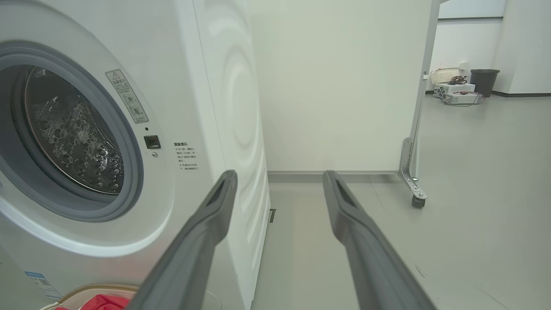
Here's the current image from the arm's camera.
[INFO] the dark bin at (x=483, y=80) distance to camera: 226.0 centimeters.
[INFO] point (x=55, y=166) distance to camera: 47.7 centimeters.
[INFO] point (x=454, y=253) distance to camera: 66.2 centimeters.
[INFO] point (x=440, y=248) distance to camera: 68.4 centimeters.
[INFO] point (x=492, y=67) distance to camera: 228.6 centimeters.
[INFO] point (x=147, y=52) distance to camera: 26.8 centimeters.
